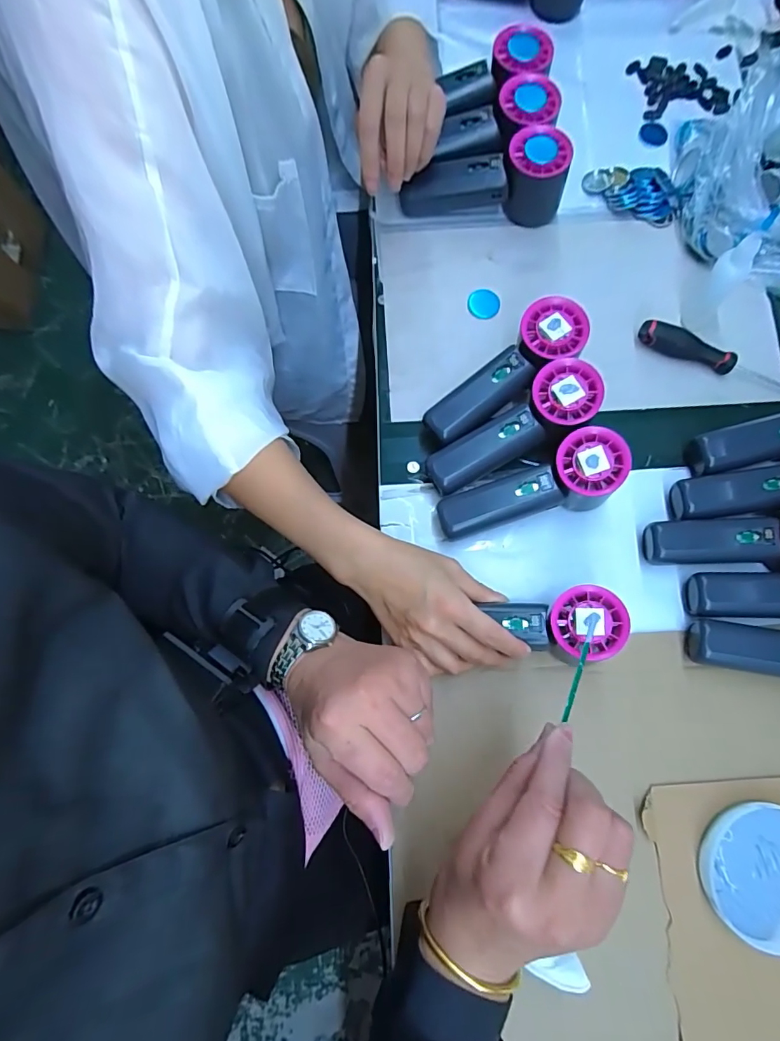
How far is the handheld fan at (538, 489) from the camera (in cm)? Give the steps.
Edge pixels: (446, 538), (627, 445)
Actual span ≈ 17.1 cm
Span in the image = √((627 - 446)² + (538 - 445)²) = 203 px
Focal length ≈ 460 px
Distance from the camera = focal length × actual span / span in the image = 460 × 17.1 / 203 = 38.7 cm
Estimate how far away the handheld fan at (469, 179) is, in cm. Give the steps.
Edge pixels: (401, 189), (559, 203)
Actual span ≈ 15.0 cm
Span in the image = √((559 - 401)² + (203 - 189)²) = 159 px
Distance from the camera = focal length × actual span / span in the image = 460 × 15.0 / 159 = 43.4 cm
